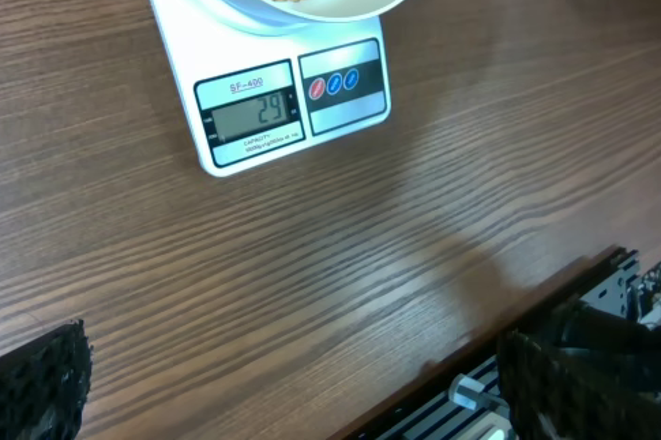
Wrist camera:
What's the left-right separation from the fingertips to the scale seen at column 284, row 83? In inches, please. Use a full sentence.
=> The left/right gap between the gripper fingers and the scale seen at column 284, row 83 measures 0.5in left.
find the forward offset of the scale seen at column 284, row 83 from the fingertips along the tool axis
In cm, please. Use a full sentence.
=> The forward offset of the scale seen at column 284, row 83 from the gripper's fingertips along the tool axis is 22.2cm.
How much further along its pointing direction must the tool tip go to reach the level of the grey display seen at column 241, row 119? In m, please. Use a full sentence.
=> Along where the gripper points, the separation between its tips and the grey display seen at column 241, row 119 is 0.204m.
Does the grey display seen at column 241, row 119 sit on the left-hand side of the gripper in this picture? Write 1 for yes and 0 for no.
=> 1
